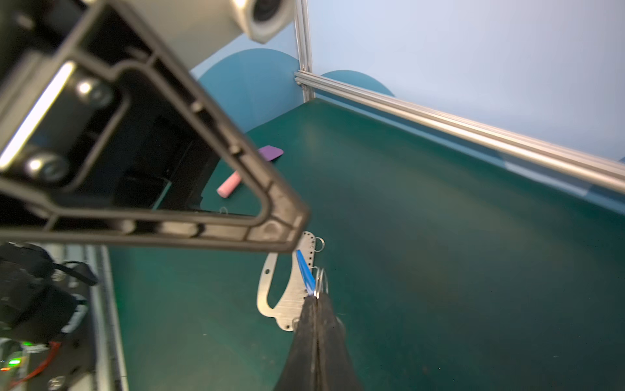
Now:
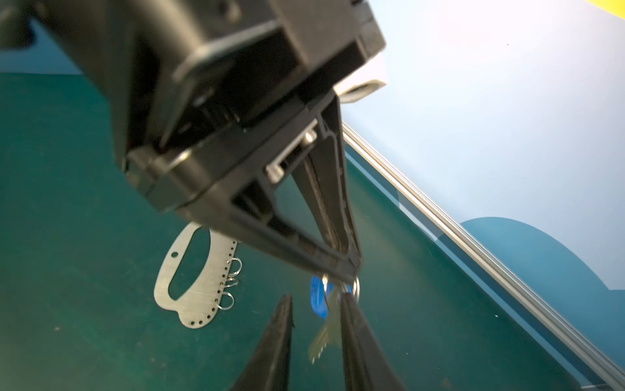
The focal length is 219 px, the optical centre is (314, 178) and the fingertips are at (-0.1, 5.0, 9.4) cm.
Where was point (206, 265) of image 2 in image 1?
[291, 276]
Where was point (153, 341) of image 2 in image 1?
[262, 342]
